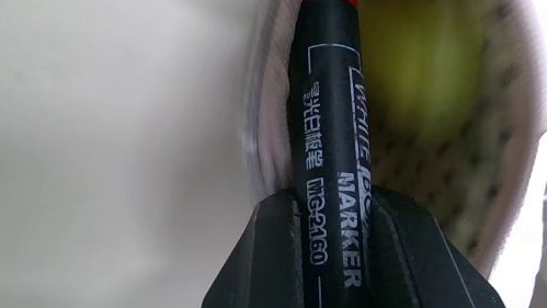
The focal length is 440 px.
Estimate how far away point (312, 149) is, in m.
0.089
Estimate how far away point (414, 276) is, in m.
0.063
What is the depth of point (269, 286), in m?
0.064
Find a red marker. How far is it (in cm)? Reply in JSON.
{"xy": [330, 173], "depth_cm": 8.6}
